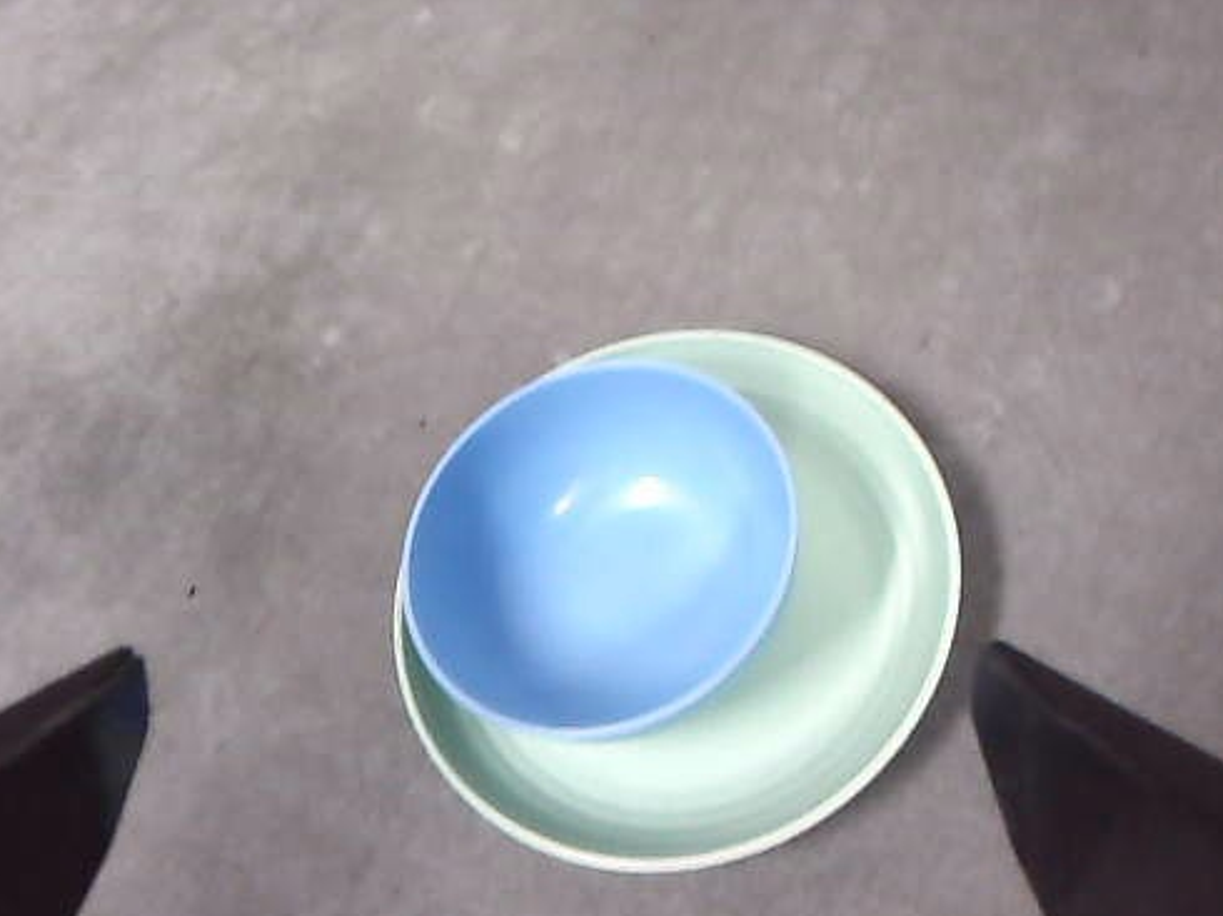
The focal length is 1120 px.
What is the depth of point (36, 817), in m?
0.10
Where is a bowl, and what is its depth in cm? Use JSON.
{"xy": [597, 565], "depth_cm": 41.9}
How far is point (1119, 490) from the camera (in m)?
0.37
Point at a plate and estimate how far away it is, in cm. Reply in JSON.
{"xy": [725, 782], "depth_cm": 36.5}
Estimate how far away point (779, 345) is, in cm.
41.6
